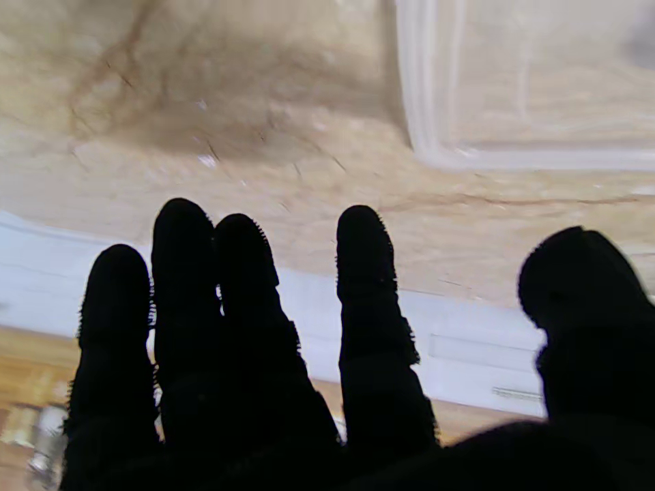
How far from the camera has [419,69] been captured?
0.149m

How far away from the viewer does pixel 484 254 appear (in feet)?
1.055

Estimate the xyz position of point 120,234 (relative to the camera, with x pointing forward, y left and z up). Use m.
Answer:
(0.421, 0.248, 0.013)

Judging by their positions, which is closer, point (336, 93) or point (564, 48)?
point (564, 48)

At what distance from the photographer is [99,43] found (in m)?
0.155

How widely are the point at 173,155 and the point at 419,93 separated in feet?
0.525

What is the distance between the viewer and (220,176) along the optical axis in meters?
0.259

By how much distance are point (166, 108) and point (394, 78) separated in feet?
0.394

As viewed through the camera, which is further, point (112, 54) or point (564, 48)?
point (112, 54)

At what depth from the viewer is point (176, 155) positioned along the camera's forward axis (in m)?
0.238

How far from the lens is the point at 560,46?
134 millimetres

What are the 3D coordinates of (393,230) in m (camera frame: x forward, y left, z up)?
(0.302, -0.051, 0.012)

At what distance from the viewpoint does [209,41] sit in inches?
5.91

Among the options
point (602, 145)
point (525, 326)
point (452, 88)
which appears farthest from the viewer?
point (525, 326)

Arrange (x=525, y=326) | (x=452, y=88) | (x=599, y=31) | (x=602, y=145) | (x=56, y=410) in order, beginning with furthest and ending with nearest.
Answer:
(x=525, y=326) > (x=56, y=410) > (x=602, y=145) > (x=452, y=88) > (x=599, y=31)

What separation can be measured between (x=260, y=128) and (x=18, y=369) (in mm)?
436

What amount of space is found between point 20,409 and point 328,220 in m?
0.418

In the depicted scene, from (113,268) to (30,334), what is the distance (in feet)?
1.452

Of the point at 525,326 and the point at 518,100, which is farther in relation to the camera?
the point at 525,326

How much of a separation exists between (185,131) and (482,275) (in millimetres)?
297

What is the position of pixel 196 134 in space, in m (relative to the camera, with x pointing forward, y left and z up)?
(0.213, 0.078, 0.066)

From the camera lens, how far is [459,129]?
181 mm

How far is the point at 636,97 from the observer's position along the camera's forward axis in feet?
0.497
